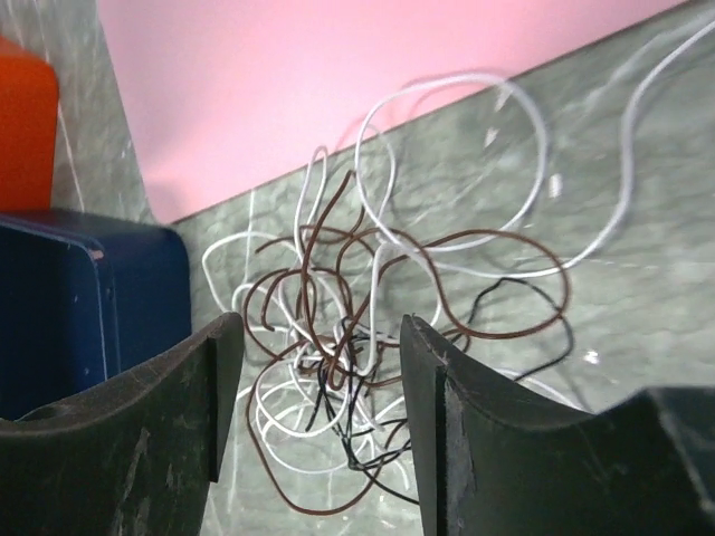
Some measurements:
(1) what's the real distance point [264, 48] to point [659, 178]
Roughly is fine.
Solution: ~19 cm
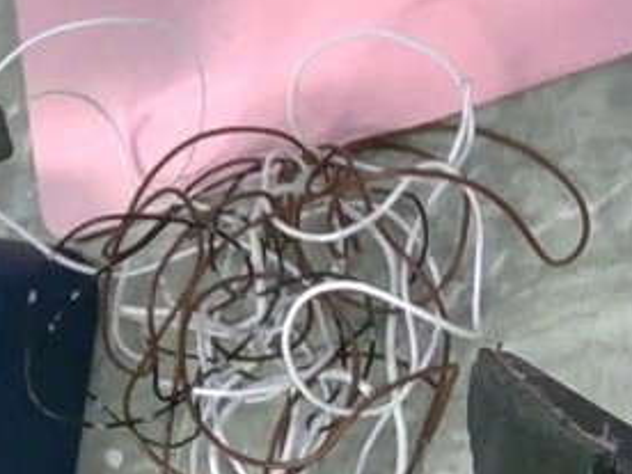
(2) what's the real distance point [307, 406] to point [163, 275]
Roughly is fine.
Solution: ~7 cm
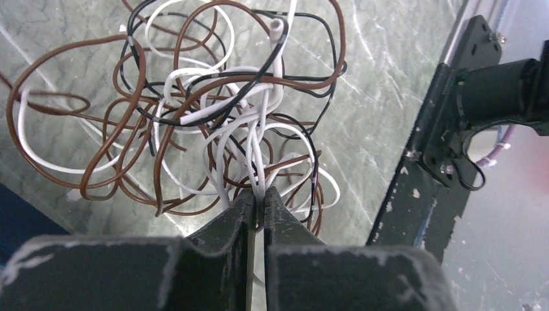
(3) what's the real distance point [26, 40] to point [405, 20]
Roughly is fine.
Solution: ~30 cm
